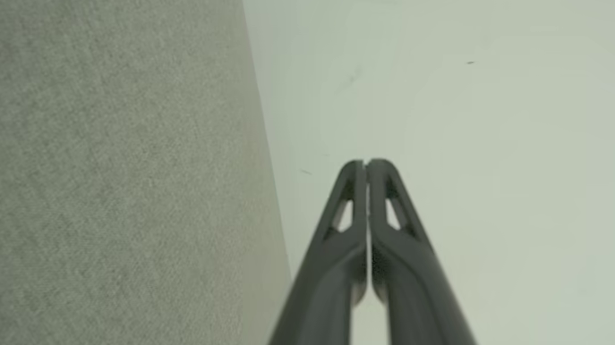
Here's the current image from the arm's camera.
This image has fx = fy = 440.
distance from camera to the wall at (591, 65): 18.4 inches
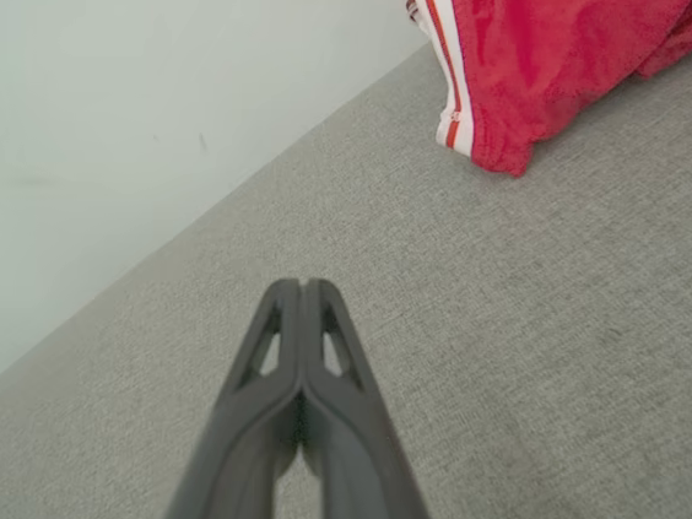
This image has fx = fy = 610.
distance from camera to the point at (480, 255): 9.0 inches
